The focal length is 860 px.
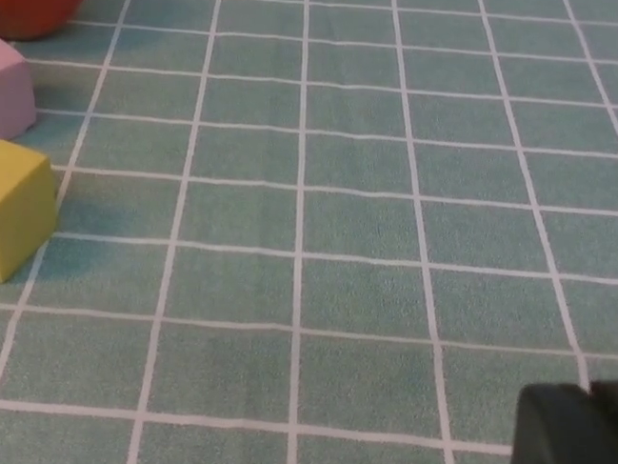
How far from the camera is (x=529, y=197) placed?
0.367 metres

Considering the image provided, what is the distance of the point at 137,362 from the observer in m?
0.282

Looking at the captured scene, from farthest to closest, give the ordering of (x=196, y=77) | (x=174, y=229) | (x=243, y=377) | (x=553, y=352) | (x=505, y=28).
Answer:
(x=505, y=28), (x=196, y=77), (x=174, y=229), (x=553, y=352), (x=243, y=377)

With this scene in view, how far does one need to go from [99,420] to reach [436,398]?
0.108 m

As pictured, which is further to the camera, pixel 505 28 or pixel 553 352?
pixel 505 28

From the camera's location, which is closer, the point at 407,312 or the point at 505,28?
the point at 407,312

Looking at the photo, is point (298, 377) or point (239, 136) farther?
point (239, 136)

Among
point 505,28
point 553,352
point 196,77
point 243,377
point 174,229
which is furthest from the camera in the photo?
point 505,28

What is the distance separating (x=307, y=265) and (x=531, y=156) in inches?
4.96

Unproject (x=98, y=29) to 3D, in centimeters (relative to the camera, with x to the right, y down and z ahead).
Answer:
(-10.8, -10.4, 43.7)

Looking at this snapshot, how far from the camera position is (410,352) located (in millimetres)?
298

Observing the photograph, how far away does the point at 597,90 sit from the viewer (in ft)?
1.422

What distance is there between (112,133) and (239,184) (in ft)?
0.211

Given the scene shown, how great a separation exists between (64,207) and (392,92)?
16.9 centimetres

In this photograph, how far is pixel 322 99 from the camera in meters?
0.407

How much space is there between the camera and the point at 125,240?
32.4 centimetres

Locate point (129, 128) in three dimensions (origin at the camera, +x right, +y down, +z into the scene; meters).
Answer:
(-0.079, -0.046, 0.377)

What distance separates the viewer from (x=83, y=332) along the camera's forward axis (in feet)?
0.949

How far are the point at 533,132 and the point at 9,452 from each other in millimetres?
267

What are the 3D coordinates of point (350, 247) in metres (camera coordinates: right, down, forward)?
(0.016, 0.006, 0.334)

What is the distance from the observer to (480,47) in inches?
17.90

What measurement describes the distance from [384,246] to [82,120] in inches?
5.79

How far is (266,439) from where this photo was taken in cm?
26.6
